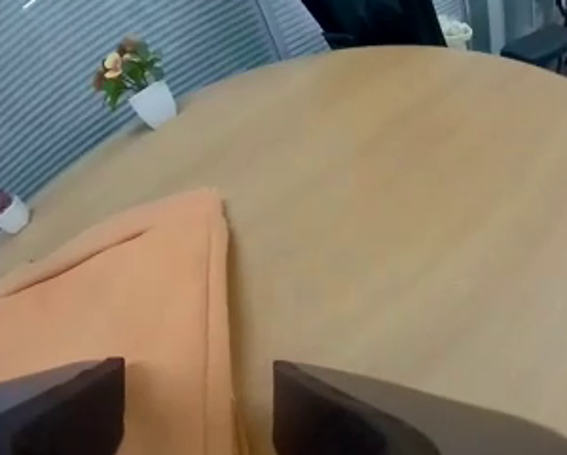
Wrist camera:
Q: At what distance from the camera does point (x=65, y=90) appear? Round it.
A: 55 cm
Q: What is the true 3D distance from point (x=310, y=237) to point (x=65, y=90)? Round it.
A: 76 cm
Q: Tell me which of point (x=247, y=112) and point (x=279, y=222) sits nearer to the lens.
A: point (x=279, y=222)
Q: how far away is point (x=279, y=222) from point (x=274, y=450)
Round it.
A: 14 cm
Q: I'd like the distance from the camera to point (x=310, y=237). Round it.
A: 18 cm
